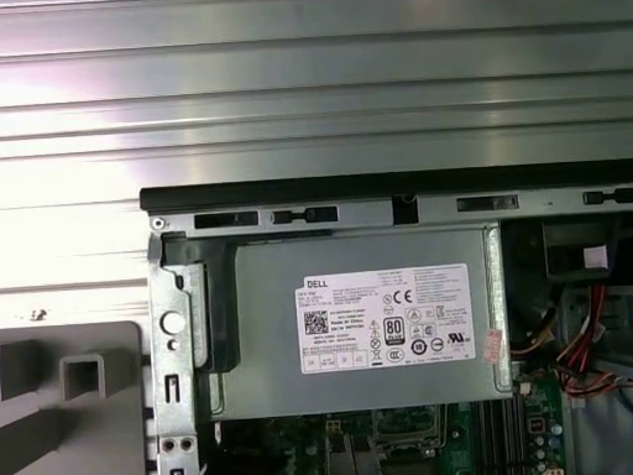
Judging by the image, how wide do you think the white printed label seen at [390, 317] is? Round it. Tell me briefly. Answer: Probably around 4 centimetres.
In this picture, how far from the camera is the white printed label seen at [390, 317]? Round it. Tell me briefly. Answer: 22 centimetres from the camera.
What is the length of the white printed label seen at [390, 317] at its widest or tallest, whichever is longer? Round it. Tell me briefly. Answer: around 8 centimetres
